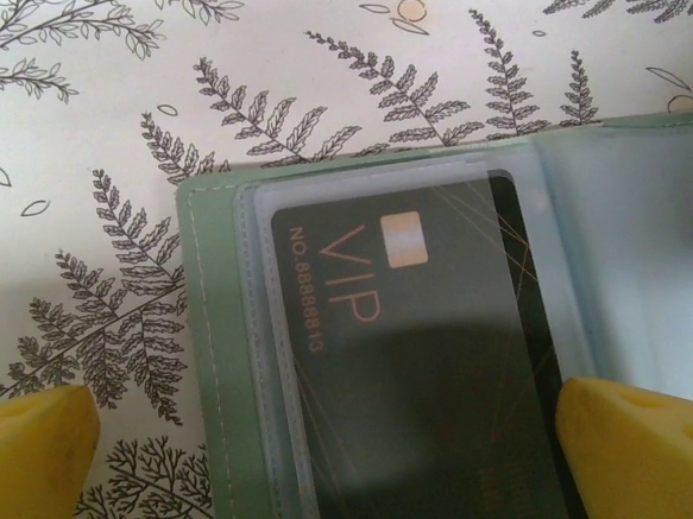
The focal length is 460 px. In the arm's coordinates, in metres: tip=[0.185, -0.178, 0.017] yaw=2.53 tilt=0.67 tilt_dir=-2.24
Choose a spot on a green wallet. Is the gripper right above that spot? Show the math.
Green wallet: pixel (396, 310)
Spot straight below the gripper: (325, 404)
Error right in the image: about 0.015 m
Error up in the image: about 0.018 m
Image right, in the arm's axes = (cos(yaw), sin(yaw)) = (cos(2.53), sin(2.53)) = (-0.819, 0.574)
Image up, in the arm's axes = (-sin(yaw), cos(yaw)) = (-0.574, -0.819)
Move = error right * image right + error up * image up = 0.015 * (-0.819, 0.574) + 0.018 * (-0.574, -0.819) = (-0.023, -0.006) m
Target = tip + move = (0.185, -0.178) + (-0.023, -0.006) = (0.162, -0.184) m
Distance to move = sqrt((-0.023)^2 + (-0.006)^2) = 0.024 m
Lined up (within 0.02 m)? 0.024 >= 0.02, so no
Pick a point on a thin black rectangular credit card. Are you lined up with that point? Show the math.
Thin black rectangular credit card: pixel (427, 365)
Spot straight below the gripper: (325, 404)
Error right in the image: about 0.021 m
Error up in the image: about 0.007 m
Image right, in the arm's axes = (cos(yaw), sin(yaw)) = (cos(2.53), sin(2.53)) = (-0.819, 0.574)
Image up, in the arm's axes = (-sin(yaw), cos(yaw)) = (-0.574, -0.819)
Move = error right * image right + error up * image up = 0.021 * (-0.819, 0.574) + 0.007 * (-0.574, -0.819) = (-0.021, 0.006) m
Target = tip + move = (0.185, -0.178) + (-0.021, 0.006) = (0.164, -0.172) m
Distance to move = sqrt((-0.021)^2 + 0.006^2) = 0.022 m
Lined up (within 0.02 m)? 0.022 >= 0.02, so no
